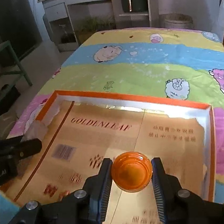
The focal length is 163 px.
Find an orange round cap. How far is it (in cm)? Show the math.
Position in the image: (131, 171)
Opposite edges: (131, 151), (131, 192)
Size in pixels = 192 - 151 = 41 px
True size ≈ 3.1 cm
Depth = focal length * true size / size in pixels = 163 * 3.1 / 41 = 12.3 cm
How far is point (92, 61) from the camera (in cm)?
43.3
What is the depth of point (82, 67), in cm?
42.1
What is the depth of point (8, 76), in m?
1.41
